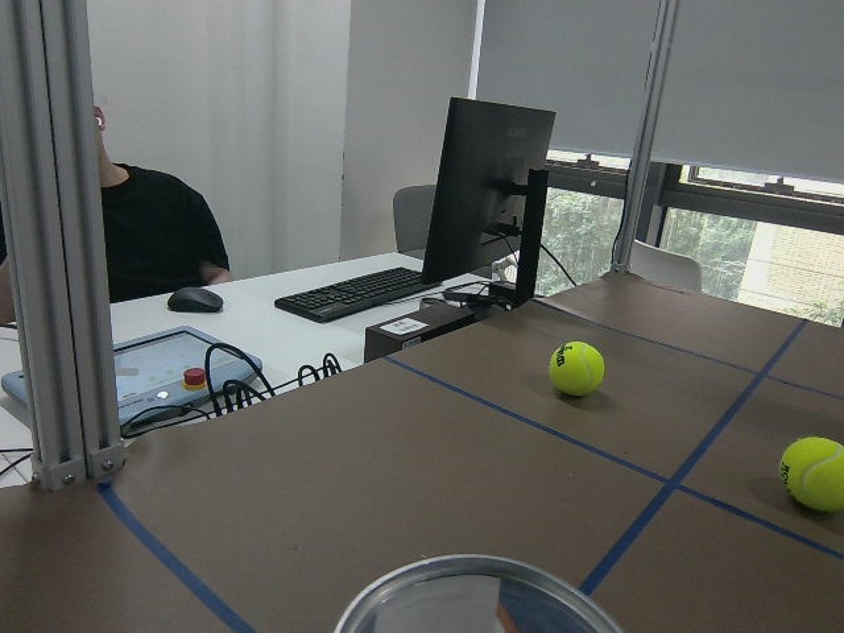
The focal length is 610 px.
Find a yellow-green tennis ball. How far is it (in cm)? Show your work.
Pixel: (813, 460)
Opposite edges: (812, 437), (812, 508)
Apparent span = 508 - 437 = 71 px
Physical span ≈ 6.7 cm
Depth = focal length · physical span / apparent span = 610 · 6.7 / 71 = 57.6 cm
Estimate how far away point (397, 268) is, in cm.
163.3
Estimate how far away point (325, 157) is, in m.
2.448
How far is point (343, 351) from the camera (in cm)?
111.3
